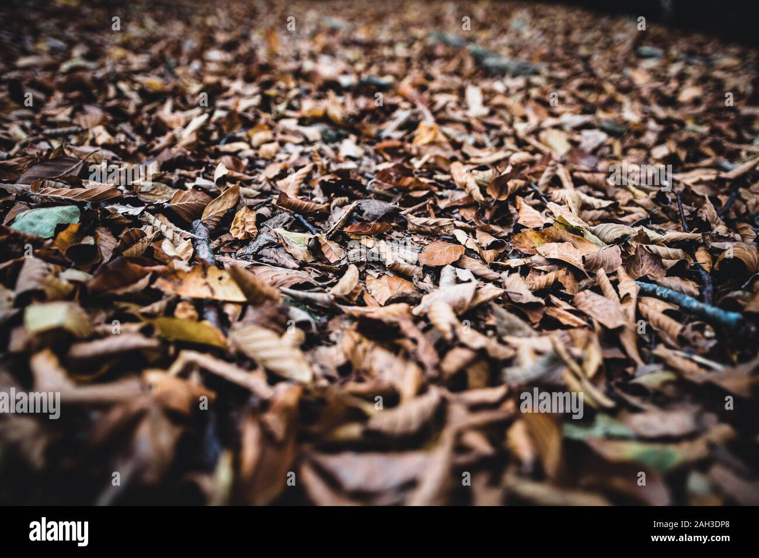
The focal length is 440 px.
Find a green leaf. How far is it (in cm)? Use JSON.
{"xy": [45, 219], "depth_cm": 41.8}
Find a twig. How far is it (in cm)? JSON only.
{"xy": [700, 269], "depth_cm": 45.0}
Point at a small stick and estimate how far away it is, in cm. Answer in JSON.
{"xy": [697, 307], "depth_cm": 39.7}
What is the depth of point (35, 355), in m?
0.32
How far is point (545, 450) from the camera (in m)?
0.30
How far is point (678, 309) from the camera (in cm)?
40.9
